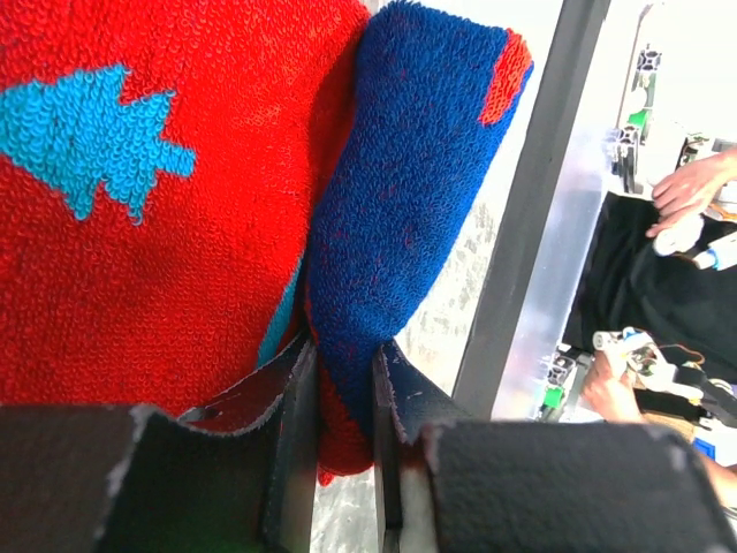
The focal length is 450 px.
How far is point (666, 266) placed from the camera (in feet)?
2.842

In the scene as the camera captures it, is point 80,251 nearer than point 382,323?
Yes

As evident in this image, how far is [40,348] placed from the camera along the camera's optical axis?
0.080 metres

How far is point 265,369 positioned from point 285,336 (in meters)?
0.030

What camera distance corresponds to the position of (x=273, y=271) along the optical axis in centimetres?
12.0

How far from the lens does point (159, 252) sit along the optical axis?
93 millimetres

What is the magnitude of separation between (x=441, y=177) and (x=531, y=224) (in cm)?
28.7

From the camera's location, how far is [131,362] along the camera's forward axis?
9.5 cm

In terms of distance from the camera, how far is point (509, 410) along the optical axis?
535 mm

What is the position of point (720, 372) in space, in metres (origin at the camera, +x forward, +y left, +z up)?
(0.801, -0.636, -0.168)

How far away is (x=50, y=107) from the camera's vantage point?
0.231 ft

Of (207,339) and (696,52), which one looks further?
(696,52)

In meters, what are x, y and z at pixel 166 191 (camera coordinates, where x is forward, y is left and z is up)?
(0.090, 0.040, 0.018)

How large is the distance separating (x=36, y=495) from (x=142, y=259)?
6.7 centimetres

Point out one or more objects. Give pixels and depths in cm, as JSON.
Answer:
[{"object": "red printed terry towel", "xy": [173, 230], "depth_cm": 9.4}]

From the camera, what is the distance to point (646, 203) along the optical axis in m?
0.957

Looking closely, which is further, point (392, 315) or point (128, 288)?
point (392, 315)

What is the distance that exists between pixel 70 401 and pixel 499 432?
87 mm
